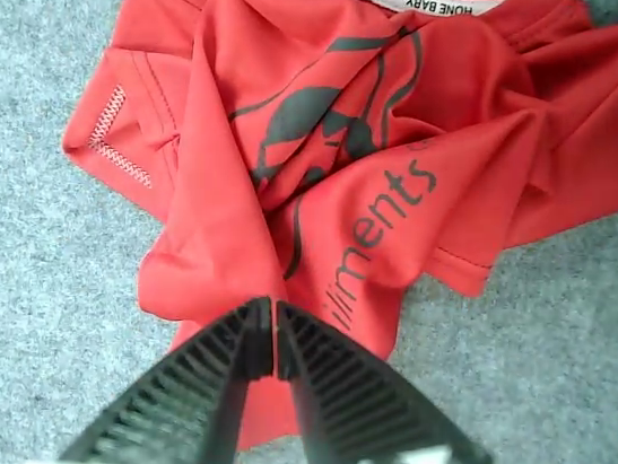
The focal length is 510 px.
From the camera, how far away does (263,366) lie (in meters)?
0.124

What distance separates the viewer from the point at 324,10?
6.98 inches

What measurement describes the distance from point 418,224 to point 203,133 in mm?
87

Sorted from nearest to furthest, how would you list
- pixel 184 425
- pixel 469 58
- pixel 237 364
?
pixel 184 425 → pixel 237 364 → pixel 469 58

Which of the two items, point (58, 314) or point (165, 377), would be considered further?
point (58, 314)

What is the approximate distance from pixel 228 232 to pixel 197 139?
0.122 feet

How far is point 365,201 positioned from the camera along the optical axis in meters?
0.195

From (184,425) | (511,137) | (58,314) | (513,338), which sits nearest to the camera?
(184,425)

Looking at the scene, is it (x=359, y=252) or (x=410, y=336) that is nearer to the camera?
(x=359, y=252)

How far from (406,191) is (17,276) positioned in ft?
0.688

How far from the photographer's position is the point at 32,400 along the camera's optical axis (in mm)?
281

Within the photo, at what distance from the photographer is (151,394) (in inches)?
3.70

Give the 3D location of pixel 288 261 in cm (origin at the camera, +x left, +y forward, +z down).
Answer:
(0.9, 21.7, 1.3)

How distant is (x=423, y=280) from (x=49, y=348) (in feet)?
0.654

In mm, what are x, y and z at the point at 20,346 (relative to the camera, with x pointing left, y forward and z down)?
(156, 275, 62)

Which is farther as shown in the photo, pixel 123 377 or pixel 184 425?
pixel 123 377

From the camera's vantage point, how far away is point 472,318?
0.229 metres

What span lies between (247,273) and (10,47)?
16.8 cm

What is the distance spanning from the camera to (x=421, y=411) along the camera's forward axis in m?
0.090

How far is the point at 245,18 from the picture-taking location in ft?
0.630

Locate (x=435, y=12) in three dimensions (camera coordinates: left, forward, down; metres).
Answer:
(-0.049, 0.200, -0.086)

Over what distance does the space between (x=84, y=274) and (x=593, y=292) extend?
23.9 centimetres

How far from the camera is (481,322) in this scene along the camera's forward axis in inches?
9.00
